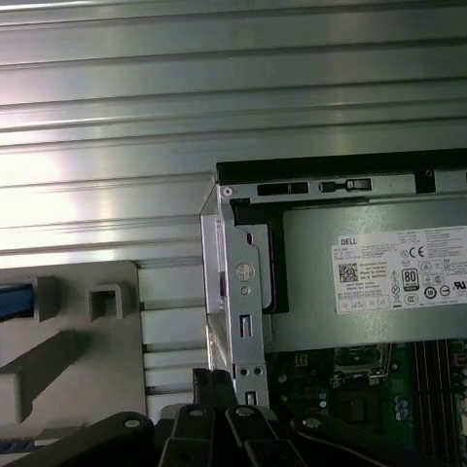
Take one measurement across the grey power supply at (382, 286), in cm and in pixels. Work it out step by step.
Real span ≈ 7.7 cm
Opposite edges: (376, 200), (387, 340)
Apparent span = √((387 - 376)² + (340 - 200)²) = 140 px
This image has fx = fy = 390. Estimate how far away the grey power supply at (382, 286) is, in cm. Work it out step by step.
Depth = focal length · real span / apparent span = 390 · 7.7 / 140 = 21.4 cm
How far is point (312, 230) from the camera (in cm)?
20.9
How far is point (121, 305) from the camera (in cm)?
32.0
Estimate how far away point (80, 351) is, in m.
0.357
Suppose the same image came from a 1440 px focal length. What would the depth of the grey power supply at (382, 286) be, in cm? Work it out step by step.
Depth = focal length · real span / apparent span = 1440 · 7.7 / 140 = 79.2 cm
